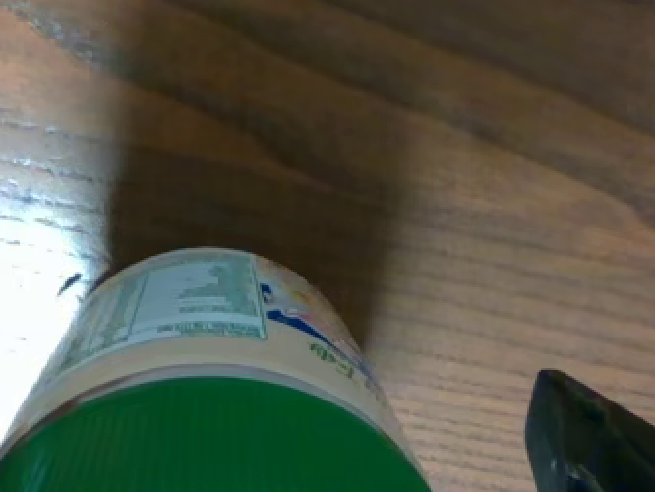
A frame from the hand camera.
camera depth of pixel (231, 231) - 13.6 centimeters
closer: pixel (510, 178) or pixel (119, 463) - pixel (119, 463)
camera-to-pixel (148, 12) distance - 12.1 centimeters
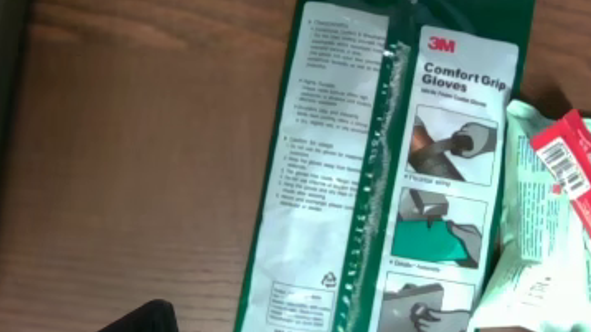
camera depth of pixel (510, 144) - 28.6 centimeters
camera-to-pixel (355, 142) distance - 29.8 centimeters
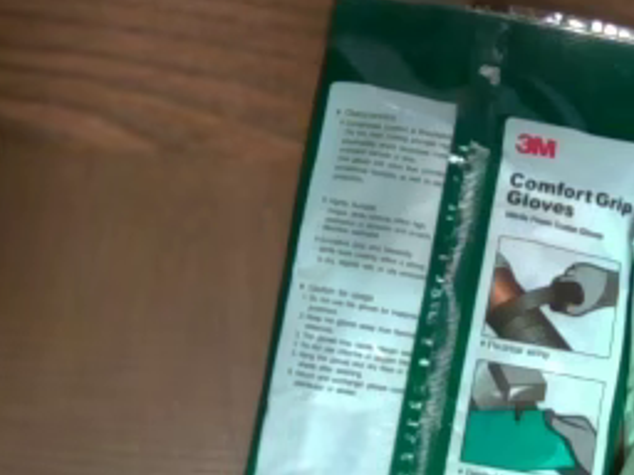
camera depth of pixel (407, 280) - 29.9 centimeters
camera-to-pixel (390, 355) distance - 29.5 centimeters
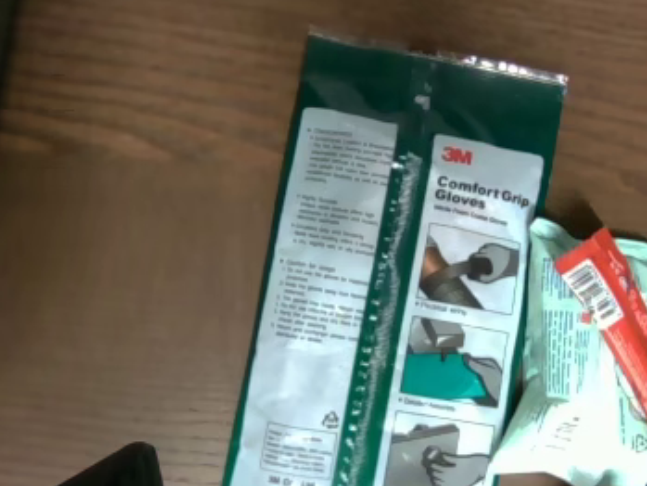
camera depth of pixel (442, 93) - 31.4 centimeters
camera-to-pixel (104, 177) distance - 32.4 centimeters
